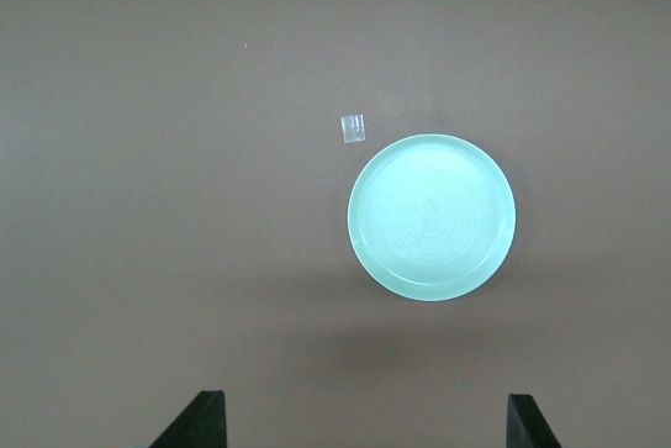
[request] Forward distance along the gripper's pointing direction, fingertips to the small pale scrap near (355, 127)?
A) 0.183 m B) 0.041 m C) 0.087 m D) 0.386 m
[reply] D
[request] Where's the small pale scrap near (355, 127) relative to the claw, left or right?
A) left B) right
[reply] A
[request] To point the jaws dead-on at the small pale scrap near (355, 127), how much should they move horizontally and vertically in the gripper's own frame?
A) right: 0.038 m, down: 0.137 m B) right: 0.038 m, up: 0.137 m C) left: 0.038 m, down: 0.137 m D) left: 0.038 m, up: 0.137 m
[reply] D
